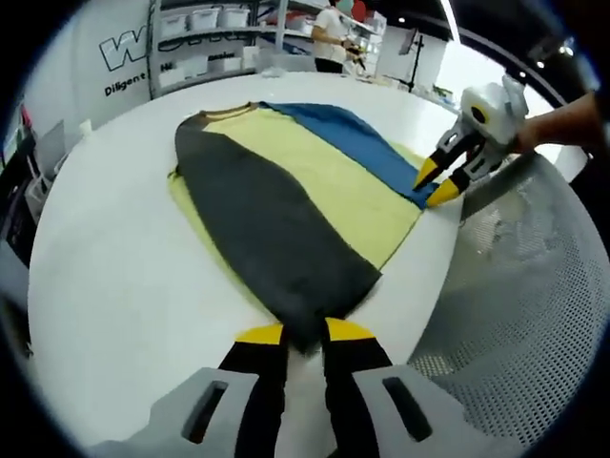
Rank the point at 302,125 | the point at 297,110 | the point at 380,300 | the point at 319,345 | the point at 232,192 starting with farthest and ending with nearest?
the point at 297,110 > the point at 302,125 > the point at 232,192 > the point at 380,300 > the point at 319,345

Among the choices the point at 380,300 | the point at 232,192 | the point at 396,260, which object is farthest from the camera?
the point at 232,192

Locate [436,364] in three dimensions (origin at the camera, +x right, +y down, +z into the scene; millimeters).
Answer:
(89, 95, 97)

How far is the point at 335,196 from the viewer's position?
0.213 m

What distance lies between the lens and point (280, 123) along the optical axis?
1.097 ft

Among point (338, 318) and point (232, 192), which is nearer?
point (338, 318)

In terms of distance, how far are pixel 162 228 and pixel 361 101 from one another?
2.258ft

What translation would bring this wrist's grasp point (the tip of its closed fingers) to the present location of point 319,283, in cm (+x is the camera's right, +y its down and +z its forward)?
(1.0, -1.1, 1.6)

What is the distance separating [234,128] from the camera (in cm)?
30.7

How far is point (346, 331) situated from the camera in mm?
90

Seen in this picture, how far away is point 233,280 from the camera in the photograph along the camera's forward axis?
0.140 metres

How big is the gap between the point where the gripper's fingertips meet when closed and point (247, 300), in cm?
4.1

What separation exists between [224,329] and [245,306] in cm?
2.3

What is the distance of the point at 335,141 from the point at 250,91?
477 mm

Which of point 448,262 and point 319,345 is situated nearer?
point 319,345

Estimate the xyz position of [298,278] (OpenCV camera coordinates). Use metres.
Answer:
(-0.007, 0.036, 0.142)

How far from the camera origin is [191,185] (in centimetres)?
19.5

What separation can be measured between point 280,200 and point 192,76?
2.434 m

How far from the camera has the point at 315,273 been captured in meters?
0.146

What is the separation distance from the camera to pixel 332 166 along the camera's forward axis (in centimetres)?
25.3

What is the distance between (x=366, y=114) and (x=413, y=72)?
6.385ft

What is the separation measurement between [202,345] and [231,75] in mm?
2846

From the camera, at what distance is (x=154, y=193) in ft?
0.625

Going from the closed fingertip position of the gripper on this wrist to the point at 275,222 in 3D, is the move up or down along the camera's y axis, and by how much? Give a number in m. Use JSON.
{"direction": "up", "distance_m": 0.055}

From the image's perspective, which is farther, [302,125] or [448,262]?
[302,125]

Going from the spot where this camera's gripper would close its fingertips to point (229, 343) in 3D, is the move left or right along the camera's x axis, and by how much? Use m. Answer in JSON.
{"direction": "left", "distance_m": 0.049}

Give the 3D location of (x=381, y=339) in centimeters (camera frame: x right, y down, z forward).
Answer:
(5.2, 7.9, 12.2)
